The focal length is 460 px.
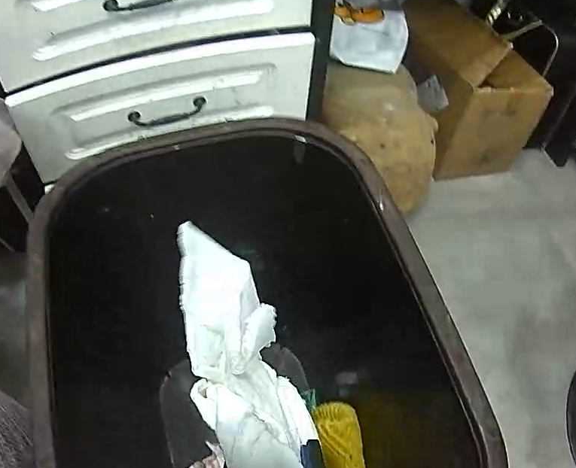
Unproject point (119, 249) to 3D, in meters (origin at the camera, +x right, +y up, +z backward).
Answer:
(-0.122, -0.008, -0.323)

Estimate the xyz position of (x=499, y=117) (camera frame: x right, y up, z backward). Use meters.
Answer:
(0.447, 0.270, -0.906)

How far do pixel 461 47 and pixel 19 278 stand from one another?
0.99 meters

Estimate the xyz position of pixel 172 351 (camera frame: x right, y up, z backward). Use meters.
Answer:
(-0.124, -0.122, -0.473)

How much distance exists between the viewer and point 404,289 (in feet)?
0.79

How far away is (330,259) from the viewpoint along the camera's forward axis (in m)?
0.35

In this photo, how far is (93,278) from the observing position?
302mm

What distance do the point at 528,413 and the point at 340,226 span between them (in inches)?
25.53

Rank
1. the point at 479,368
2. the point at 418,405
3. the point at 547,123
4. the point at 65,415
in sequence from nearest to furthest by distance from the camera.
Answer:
1. the point at 65,415
2. the point at 418,405
3. the point at 479,368
4. the point at 547,123

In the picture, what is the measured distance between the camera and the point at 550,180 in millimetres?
1101

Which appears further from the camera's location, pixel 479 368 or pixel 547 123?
pixel 547 123

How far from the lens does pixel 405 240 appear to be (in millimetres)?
249

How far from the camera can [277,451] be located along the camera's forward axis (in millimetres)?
95

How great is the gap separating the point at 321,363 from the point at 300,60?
0.43 m

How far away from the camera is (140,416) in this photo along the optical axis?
36.6 centimetres

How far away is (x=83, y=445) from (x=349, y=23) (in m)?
0.82

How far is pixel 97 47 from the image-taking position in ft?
1.75

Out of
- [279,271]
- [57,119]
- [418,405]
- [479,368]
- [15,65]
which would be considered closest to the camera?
[418,405]

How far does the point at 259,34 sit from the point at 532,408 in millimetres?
769

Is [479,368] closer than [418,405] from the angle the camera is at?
No

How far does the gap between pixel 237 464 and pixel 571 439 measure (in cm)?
84.9

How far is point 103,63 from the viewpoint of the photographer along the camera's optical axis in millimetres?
558

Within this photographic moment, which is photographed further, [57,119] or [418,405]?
[57,119]
